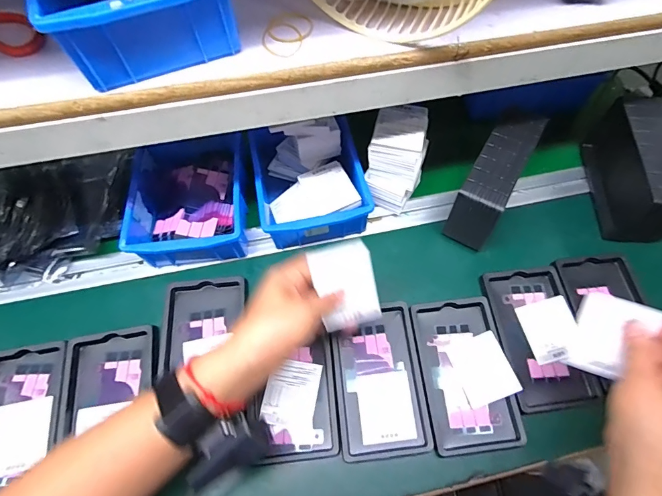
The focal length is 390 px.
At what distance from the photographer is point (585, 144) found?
0.54 m

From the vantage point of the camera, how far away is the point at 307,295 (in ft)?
1.16

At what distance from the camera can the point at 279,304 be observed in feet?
1.05

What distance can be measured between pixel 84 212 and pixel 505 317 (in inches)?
21.13

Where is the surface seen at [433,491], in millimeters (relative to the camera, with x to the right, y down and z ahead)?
(103, 243, 379)

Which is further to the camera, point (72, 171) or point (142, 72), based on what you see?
point (72, 171)

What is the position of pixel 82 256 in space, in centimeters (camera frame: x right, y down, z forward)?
(-30.6, 1.0, 49.9)

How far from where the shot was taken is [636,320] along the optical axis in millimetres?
322

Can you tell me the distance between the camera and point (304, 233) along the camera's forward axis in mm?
478

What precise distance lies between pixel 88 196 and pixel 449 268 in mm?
482

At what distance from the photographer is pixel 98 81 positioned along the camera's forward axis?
0.31 metres

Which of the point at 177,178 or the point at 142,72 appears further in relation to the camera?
the point at 177,178

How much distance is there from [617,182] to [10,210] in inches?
30.63

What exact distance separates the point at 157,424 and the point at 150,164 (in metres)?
0.36

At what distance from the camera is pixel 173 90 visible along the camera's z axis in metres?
0.32

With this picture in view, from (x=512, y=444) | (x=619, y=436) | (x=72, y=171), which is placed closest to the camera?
(x=619, y=436)

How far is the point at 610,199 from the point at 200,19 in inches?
20.42

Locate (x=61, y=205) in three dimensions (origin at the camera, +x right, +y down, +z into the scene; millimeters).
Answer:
(-342, -55, 518)

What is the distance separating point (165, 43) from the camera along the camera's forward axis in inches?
11.91

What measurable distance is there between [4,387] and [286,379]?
304mm

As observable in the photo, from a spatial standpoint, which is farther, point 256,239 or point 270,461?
point 256,239

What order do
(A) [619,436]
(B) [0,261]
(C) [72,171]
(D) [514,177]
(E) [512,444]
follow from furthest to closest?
(C) [72,171] > (B) [0,261] > (D) [514,177] > (E) [512,444] > (A) [619,436]

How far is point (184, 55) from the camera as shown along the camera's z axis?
0.32 meters
